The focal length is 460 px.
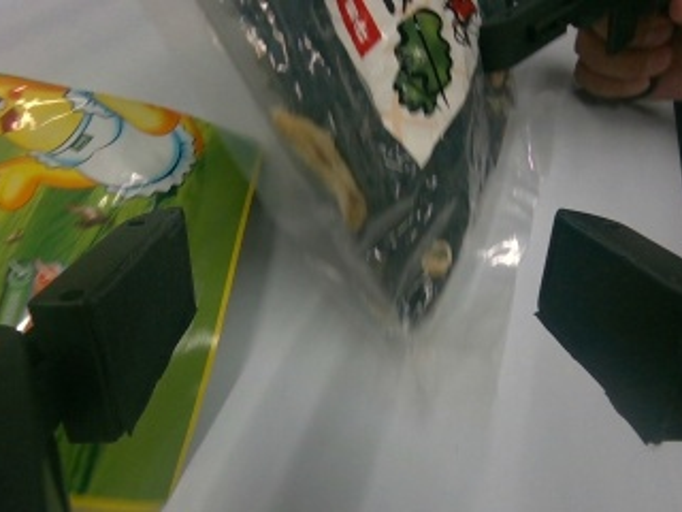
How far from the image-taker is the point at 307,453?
134mm

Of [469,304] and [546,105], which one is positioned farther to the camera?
[546,105]

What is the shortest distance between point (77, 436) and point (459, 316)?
0.449ft

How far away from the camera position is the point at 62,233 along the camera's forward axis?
5.13 inches

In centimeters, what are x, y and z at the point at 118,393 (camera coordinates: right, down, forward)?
(-3.6, 2.2, 7.3)

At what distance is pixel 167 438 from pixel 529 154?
0.231 metres

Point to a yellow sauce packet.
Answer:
[24, 139]

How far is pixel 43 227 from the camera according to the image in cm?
13.0

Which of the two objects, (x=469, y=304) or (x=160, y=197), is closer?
(x=160, y=197)

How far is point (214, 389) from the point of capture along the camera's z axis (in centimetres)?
13.9

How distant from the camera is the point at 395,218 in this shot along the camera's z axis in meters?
0.146

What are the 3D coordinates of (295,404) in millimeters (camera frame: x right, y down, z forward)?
(-14, 46, 142)

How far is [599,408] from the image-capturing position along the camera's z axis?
167mm

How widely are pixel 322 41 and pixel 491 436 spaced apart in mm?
132

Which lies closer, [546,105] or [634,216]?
[634,216]

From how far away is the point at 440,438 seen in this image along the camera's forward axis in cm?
14.6

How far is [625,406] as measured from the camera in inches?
2.99

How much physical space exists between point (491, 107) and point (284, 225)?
0.363 ft
